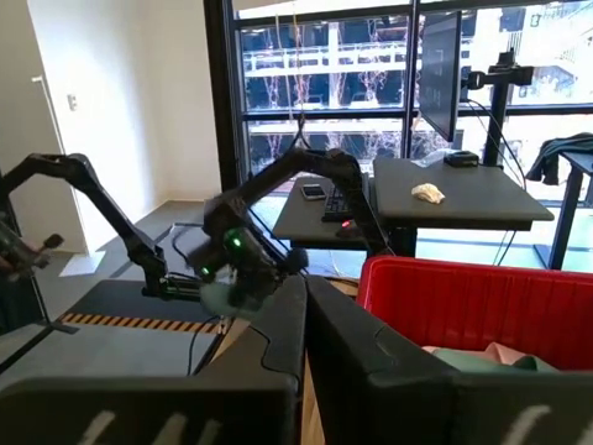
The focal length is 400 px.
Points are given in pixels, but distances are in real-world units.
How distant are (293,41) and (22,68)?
227.4cm

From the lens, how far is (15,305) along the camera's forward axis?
236.3 centimetres

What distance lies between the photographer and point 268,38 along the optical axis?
3807 mm

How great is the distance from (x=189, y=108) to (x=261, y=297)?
11.222 feet

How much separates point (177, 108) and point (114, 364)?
2521 mm

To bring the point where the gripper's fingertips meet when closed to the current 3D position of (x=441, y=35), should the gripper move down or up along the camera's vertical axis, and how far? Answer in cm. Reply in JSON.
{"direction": "up", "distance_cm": 58.7}

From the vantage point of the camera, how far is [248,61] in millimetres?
3910

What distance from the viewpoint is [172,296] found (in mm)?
1074

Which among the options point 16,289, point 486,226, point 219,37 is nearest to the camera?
point 219,37

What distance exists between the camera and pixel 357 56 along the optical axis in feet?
11.964

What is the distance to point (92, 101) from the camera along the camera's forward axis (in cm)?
325.0

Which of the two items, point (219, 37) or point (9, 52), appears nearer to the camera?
point (219, 37)

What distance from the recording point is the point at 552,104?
3653mm

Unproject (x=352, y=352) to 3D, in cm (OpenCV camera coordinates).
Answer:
(0.9, 2.1, 6.6)

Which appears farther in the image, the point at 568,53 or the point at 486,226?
the point at 568,53

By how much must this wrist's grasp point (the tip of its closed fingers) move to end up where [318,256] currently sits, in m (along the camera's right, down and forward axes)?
(0.061, 0.086, 1.136)

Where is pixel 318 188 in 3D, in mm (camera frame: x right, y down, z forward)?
(82, -132, 1570)

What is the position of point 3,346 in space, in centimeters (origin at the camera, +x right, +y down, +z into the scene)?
(-179.4, 76.0, 231.0)

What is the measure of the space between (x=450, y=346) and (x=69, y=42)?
3438 millimetres

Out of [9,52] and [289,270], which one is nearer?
[289,270]

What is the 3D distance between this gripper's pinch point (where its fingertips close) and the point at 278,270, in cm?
67.6

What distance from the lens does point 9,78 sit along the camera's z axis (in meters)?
2.847

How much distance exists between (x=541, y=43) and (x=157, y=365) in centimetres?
391.2

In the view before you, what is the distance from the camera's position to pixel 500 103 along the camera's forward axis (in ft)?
4.703

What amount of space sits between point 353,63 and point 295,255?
3.279 meters

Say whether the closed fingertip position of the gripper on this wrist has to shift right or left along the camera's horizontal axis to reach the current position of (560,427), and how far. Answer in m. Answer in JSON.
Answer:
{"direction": "right", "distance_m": 0.020}

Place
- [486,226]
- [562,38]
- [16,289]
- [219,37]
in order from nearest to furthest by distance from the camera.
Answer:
[219,37] → [486,226] → [16,289] → [562,38]
